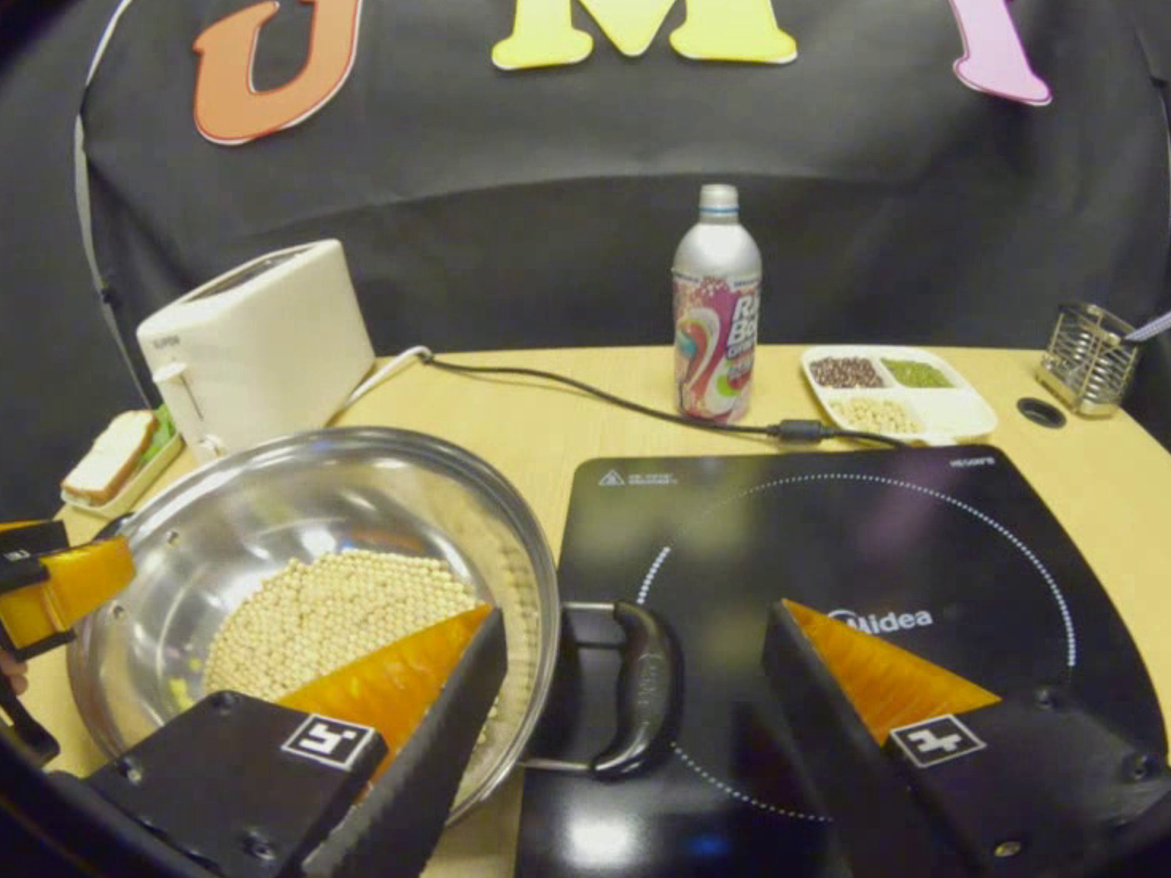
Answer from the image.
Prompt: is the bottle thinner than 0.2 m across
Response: yep

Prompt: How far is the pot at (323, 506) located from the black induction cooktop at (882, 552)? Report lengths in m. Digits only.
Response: 0.302

